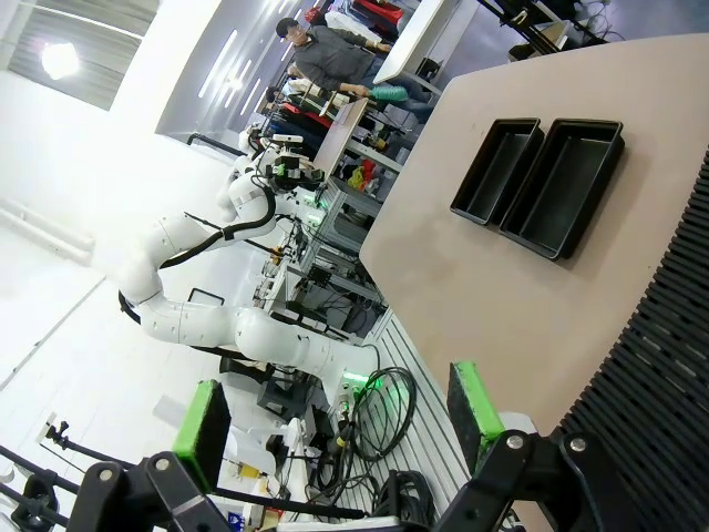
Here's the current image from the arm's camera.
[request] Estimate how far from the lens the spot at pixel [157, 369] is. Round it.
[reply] Depth: 330 cm.
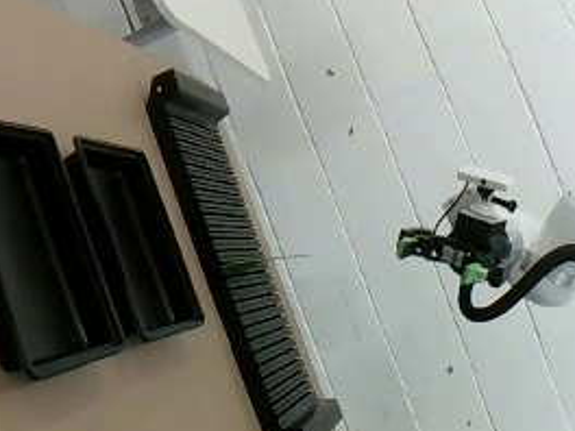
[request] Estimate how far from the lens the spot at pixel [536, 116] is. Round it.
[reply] Depth: 198 cm.
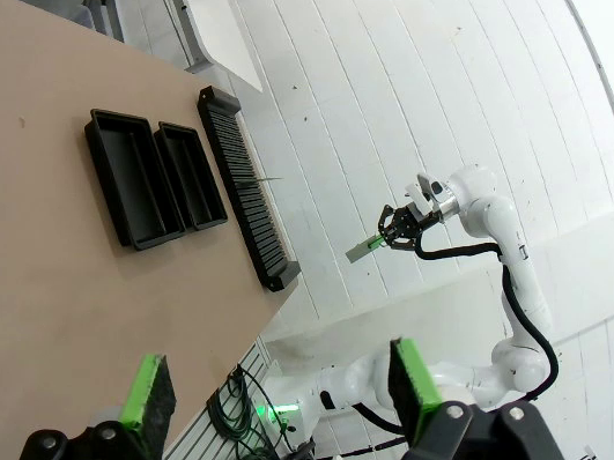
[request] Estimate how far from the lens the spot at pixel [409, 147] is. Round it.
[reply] Depth: 197 cm.
